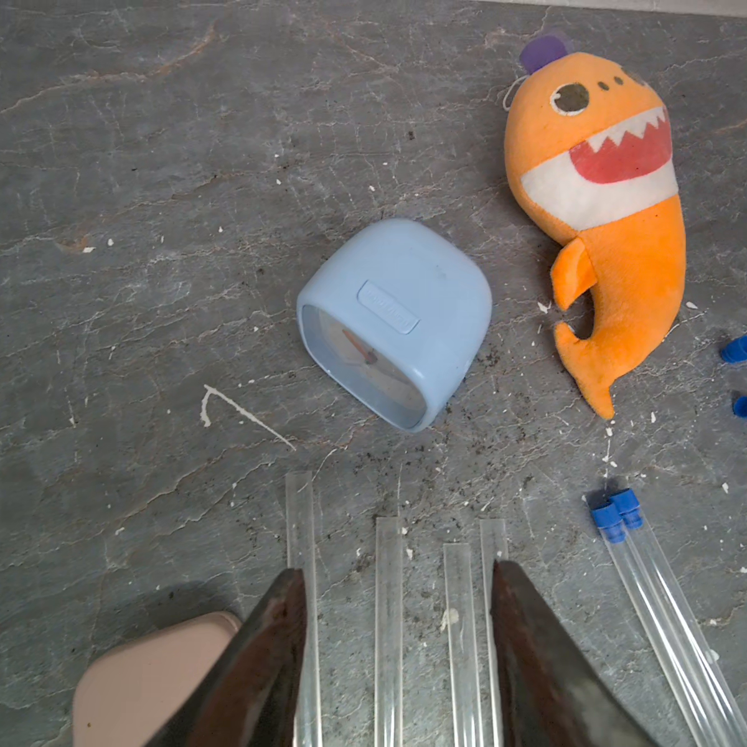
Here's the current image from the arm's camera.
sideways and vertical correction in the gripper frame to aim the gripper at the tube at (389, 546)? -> Left by 6 mm, down by 113 mm.
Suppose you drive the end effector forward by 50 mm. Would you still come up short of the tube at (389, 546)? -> Yes.
